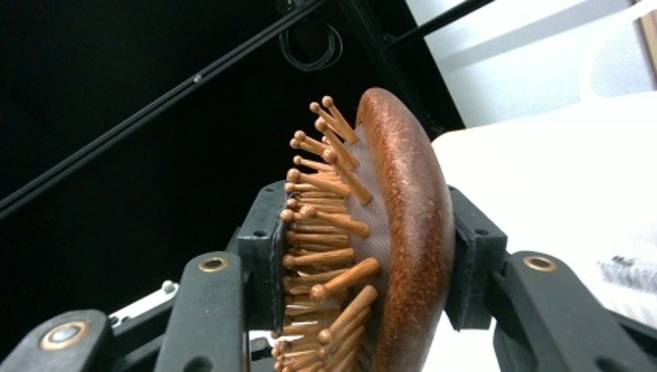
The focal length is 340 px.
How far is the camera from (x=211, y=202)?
1.25 metres

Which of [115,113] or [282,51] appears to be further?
[282,51]

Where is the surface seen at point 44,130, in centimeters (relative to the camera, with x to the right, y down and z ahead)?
(-84.8, -16.4, 99.9)

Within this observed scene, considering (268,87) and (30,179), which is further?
(268,87)

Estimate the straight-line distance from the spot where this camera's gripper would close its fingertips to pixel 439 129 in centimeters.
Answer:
153.2

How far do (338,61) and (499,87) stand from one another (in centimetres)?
71.5

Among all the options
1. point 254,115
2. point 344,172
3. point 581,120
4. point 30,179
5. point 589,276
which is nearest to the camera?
point 344,172

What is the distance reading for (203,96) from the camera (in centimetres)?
120.9

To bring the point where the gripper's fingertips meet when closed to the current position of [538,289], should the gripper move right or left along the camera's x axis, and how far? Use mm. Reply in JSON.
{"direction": "right", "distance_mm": 32}

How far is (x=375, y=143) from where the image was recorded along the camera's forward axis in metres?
0.09

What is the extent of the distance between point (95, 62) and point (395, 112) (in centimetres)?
126.4

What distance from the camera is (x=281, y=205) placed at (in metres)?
0.10

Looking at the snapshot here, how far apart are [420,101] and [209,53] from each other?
35.25 inches

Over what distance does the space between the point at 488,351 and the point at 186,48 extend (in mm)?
1262

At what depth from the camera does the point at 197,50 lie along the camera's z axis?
1191 mm

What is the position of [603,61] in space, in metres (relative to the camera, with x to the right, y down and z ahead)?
(0.963, -0.435, 1.166)

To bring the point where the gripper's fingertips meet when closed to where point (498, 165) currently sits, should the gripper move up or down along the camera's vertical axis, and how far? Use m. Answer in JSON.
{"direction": "up", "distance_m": 0.032}

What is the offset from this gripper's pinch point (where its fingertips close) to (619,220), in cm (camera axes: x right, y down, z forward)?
(12.6, 1.0, 4.2)

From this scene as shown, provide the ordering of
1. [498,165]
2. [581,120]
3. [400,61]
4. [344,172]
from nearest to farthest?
[344,172]
[581,120]
[498,165]
[400,61]

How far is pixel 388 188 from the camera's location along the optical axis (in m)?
0.08

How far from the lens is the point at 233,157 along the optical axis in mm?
1283

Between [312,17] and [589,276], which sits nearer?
[589,276]

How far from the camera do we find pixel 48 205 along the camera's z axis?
1000 millimetres

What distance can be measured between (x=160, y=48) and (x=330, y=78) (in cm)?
67.3

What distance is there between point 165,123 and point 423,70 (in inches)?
40.75

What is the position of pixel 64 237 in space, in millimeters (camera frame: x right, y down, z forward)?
(-814, 162, 1033)

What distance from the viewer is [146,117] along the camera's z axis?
1.08 metres
